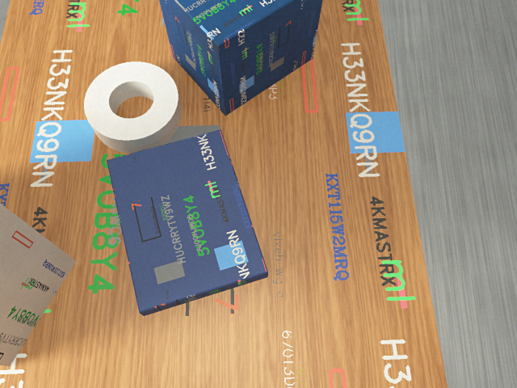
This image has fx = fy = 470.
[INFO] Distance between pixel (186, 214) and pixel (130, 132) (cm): 7.2
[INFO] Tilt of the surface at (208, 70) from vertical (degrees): 0
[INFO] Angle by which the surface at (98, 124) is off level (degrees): 1
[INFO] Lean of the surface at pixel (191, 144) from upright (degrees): 90
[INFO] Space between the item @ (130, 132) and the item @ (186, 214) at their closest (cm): 0.6
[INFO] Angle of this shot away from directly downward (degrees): 23
